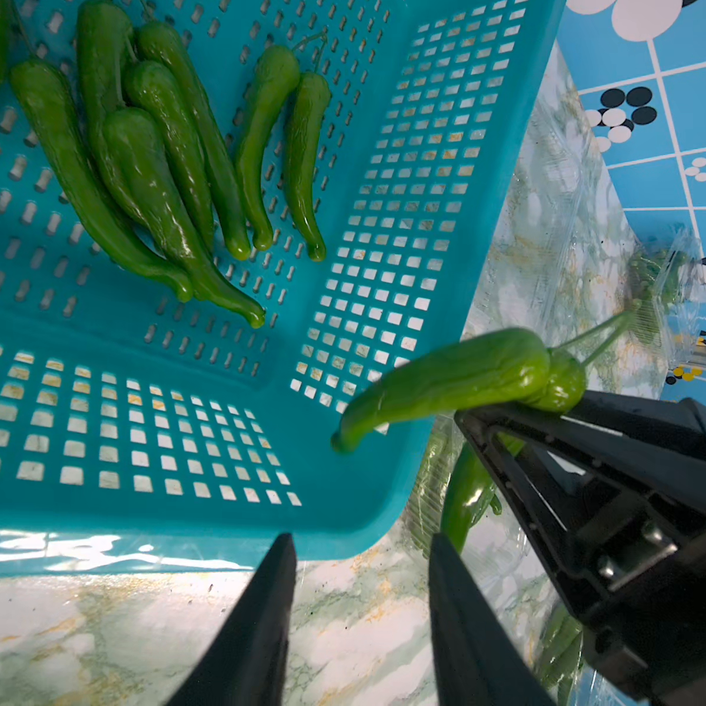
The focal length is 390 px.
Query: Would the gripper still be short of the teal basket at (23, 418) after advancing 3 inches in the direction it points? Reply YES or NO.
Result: NO
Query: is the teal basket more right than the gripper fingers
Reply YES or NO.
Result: NO
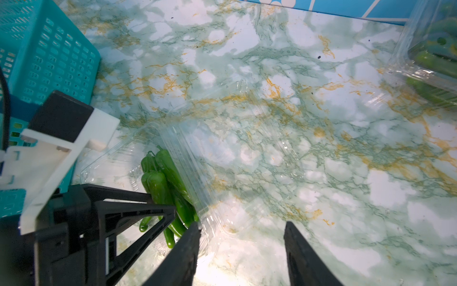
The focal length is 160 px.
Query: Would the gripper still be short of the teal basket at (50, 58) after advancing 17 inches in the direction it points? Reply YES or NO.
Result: NO
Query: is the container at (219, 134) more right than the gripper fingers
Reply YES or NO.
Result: NO
